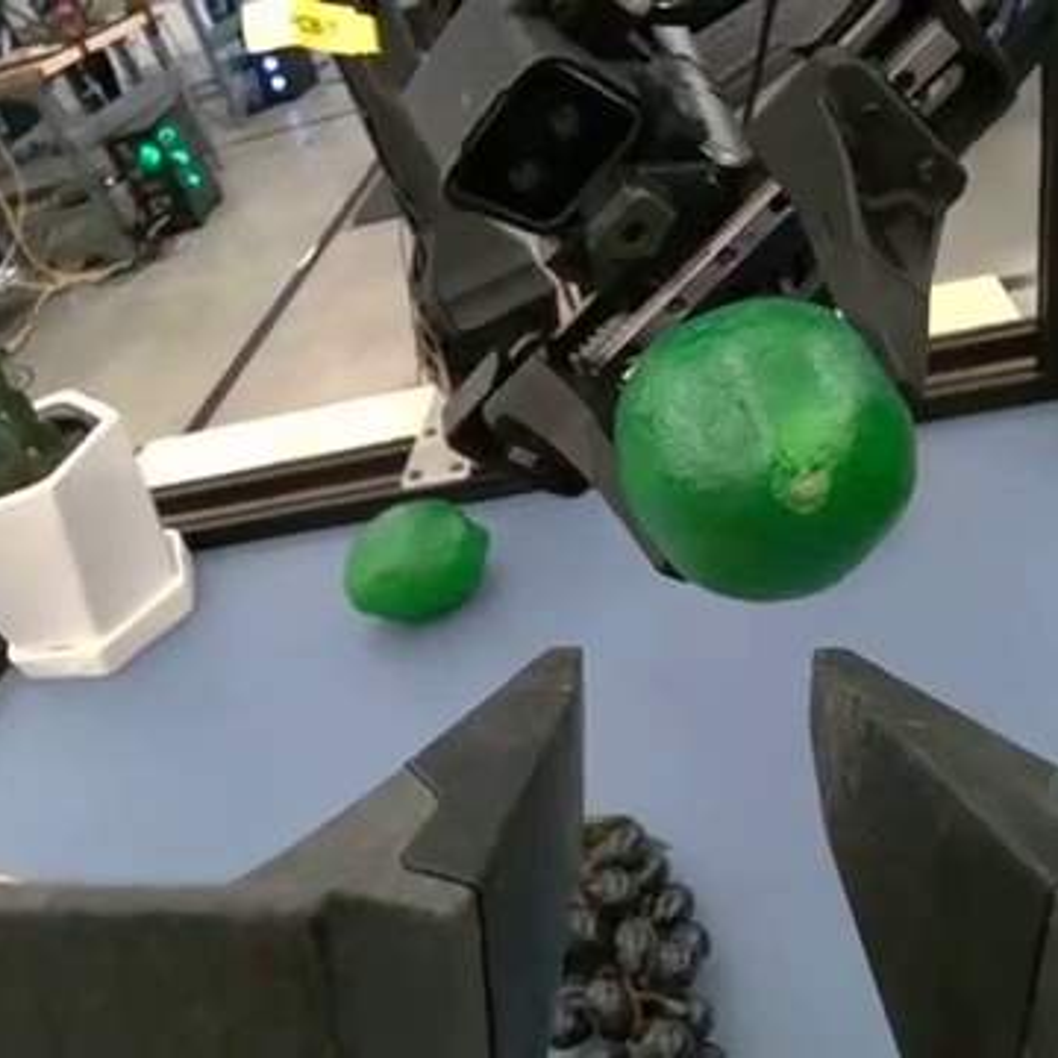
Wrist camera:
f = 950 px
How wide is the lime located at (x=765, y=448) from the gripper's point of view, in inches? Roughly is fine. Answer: 2 in
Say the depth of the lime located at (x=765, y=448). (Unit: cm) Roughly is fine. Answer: 18 cm
